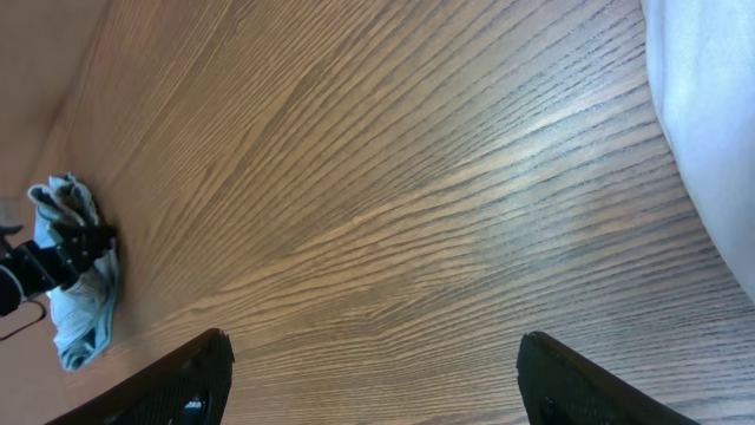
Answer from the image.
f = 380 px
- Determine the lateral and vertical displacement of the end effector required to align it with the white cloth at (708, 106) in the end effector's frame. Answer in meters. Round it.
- right by 0.14 meters, up by 0.05 meters
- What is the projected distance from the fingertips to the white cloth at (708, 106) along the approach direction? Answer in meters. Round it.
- about 0.09 meters
